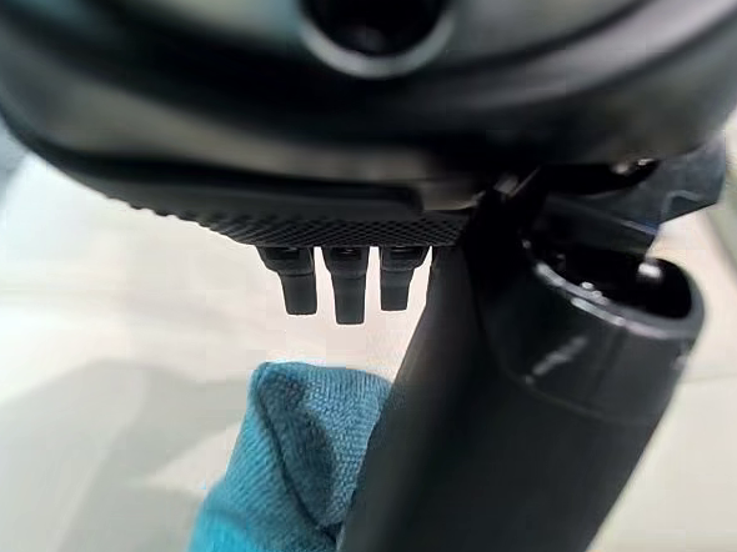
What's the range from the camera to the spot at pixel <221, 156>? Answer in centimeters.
6.6 centimetres.
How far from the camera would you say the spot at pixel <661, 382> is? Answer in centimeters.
7.0 centimetres.
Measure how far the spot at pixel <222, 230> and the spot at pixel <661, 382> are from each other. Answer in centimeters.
9.7 centimetres.
